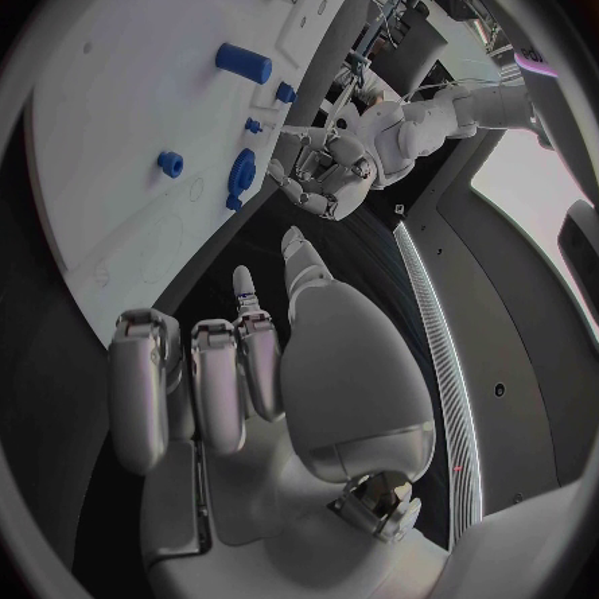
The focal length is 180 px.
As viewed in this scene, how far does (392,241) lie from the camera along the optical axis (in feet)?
8.535

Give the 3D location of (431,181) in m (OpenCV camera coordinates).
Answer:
(2.342, -1.682, 2.459)

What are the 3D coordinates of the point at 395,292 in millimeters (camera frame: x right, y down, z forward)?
(931, -55, 1624)

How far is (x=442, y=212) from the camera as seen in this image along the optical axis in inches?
82.88

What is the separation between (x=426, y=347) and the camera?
4.762 ft

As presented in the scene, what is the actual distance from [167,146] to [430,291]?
249.1 centimetres

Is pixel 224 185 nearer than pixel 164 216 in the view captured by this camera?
No

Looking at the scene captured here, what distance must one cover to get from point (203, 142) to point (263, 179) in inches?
11.03

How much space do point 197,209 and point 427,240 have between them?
9.827 ft

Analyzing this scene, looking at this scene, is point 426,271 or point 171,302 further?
point 426,271

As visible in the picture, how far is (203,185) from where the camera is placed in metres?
0.173

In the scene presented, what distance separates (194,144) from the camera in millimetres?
119

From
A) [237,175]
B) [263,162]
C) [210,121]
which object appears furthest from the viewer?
[263,162]

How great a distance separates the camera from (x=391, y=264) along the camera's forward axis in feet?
6.523

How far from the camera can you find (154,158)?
0.273ft

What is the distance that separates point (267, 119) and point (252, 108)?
6.4 centimetres

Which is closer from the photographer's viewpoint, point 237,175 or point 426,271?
point 237,175

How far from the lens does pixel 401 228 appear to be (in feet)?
9.368

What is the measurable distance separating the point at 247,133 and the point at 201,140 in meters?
0.101

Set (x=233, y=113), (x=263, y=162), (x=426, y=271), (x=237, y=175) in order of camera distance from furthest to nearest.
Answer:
1. (x=426, y=271)
2. (x=263, y=162)
3. (x=237, y=175)
4. (x=233, y=113)

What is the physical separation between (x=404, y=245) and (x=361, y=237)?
1.335 meters

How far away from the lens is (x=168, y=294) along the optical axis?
9.08 inches

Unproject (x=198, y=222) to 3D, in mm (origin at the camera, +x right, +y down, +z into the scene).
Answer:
(-129, -80, 203)
